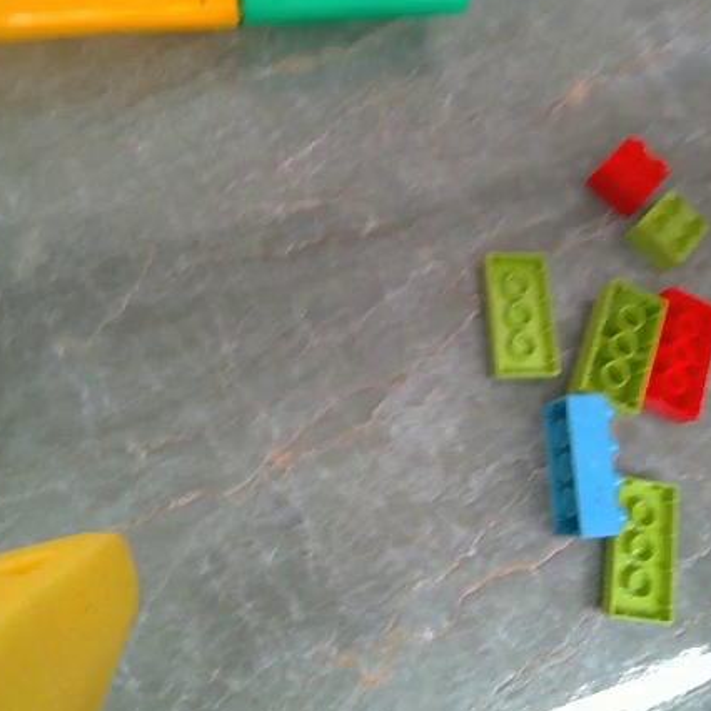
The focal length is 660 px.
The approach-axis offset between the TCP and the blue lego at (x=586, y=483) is 0.164 m.
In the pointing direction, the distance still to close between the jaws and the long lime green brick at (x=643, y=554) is 0.167 m.
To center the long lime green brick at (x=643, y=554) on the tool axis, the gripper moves 0.089 m to the right and 0.166 m down.
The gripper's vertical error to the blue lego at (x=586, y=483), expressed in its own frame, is 0.120 m down.
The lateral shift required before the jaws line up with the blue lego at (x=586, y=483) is 0.057 m to the right.
